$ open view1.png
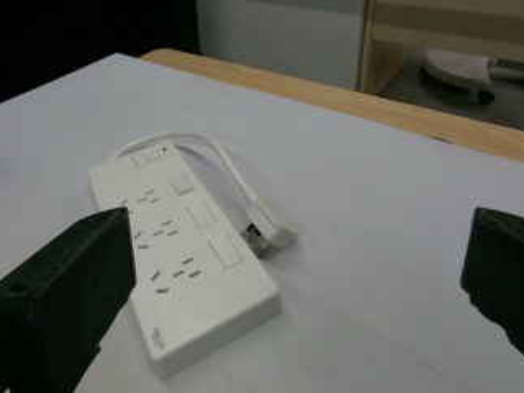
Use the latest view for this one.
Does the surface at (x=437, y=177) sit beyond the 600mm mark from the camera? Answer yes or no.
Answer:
No.
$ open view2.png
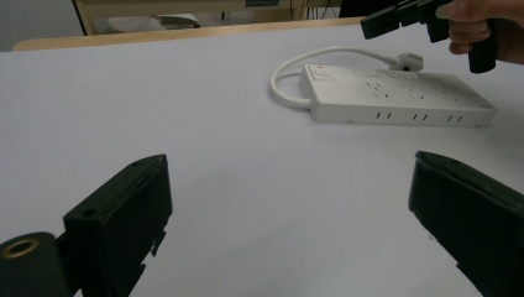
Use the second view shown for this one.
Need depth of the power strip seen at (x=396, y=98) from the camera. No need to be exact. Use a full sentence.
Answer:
The range from the camera to the power strip seen at (x=396, y=98) is 296mm.
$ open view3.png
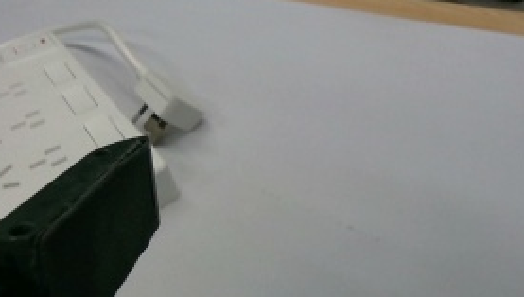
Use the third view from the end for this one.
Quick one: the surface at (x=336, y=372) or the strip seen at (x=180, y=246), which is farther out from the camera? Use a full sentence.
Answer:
For the strip seen at (x=180, y=246) versus the surface at (x=336, y=372), the deeper object is the strip seen at (x=180, y=246).
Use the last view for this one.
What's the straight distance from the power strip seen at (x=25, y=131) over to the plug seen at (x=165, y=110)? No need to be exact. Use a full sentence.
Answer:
The power strip seen at (x=25, y=131) and the plug seen at (x=165, y=110) are 80mm apart.
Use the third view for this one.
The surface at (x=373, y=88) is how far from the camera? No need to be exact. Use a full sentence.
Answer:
The distance from the camera to the surface at (x=373, y=88) is 287mm.
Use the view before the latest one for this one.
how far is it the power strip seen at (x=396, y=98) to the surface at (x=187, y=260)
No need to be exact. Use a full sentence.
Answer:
A straight line from the power strip seen at (x=396, y=98) to the surface at (x=187, y=260) would be 266mm long.
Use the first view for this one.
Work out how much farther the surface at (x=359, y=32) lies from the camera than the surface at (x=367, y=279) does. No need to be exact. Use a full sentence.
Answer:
Relative to the camera, the surface at (x=359, y=32) is deeper than the surface at (x=367, y=279) by 1127mm.
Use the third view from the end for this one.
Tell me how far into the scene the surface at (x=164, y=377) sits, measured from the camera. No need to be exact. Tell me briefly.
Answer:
The surface at (x=164, y=377) sits 211mm from the camera.
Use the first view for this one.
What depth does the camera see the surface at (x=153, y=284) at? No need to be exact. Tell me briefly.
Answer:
The surface at (x=153, y=284) is at a depth of 236mm.
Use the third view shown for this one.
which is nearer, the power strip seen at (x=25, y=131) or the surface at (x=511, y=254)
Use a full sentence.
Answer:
Weighing the power strip seen at (x=25, y=131) against the surface at (x=511, y=254) for camera distance, the nearer is the surface at (x=511, y=254).
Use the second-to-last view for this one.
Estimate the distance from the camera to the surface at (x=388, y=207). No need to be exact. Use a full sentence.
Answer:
The surface at (x=388, y=207) has a depth from the camera of 213mm.
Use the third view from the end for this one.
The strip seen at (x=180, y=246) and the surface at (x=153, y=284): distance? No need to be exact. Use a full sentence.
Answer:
The actual distance between the strip seen at (x=180, y=246) and the surface at (x=153, y=284) is close to 34mm.
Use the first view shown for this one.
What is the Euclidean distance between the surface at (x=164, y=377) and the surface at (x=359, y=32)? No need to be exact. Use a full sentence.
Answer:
The surface at (x=164, y=377) and the surface at (x=359, y=32) sit about 1459mm from each other.
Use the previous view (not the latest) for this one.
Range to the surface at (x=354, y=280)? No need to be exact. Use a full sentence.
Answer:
The distance between the lens and the surface at (x=354, y=280) is 168mm.
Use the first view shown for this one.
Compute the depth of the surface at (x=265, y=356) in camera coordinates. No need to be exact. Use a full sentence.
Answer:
From the look of it, the surface at (x=265, y=356) is 219mm from the camera.
